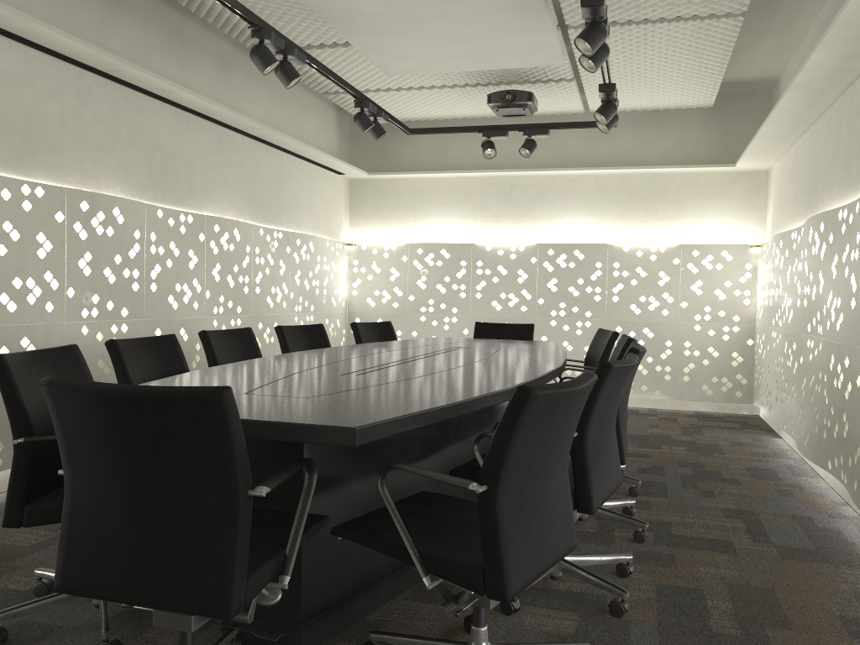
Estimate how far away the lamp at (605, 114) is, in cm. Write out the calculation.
Opposite edges: (606, 99), (606, 133)
Real span ≈ 19.4 cm
Span in the image = 133 - 99 = 34 px
Focal length ≈ 740 px
Depth = focal length × real span / span in the image = 740 × 19.4 / 34 = 422.2 cm
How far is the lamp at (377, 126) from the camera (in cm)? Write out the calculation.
Opposite edges: (373, 113), (378, 139)
Real span ≈ 16.7 cm
Span in the image = √((378 - 373)² + (139 - 113)²) = 26 px
Depth = focal length × real span / span in the image = 740 × 16.7 / 26 = 475.3 cm
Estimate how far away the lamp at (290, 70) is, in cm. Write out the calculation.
Opposite edges: (296, 50), (284, 86)
Real span ≈ 18.0 cm
Span in the image = √((296 - 284)² + (86 - 50)²) = 38 px
Depth = focal length × real span / span in the image = 740 × 18.0 / 38 = 350.5 cm
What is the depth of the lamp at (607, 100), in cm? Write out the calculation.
Opposite edges: (610, 82), (603, 124)
Real span ≈ 23.1 cm
Span in the image = √((610 - 603)² + (124 - 82)²) = 43 px
Depth = focal length × real span / span in the image = 740 × 23.1 / 43 = 397.5 cm
